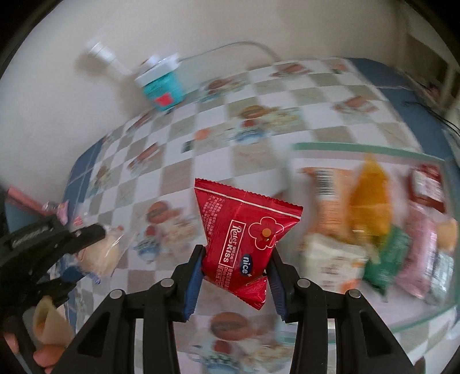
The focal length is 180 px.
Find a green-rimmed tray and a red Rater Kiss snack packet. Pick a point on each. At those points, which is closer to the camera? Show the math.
Green-rimmed tray: pixel (359, 148), depth: about 18.2 cm
Red Rater Kiss snack packet: pixel (244, 236), depth: about 10.0 cm
Comparison: 10.0 < 18.2
Closer to the camera: red Rater Kiss snack packet
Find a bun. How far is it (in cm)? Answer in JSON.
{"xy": [101, 253], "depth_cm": 13.3}
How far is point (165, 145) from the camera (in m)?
0.331
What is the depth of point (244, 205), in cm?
10.7
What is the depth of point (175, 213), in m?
0.257
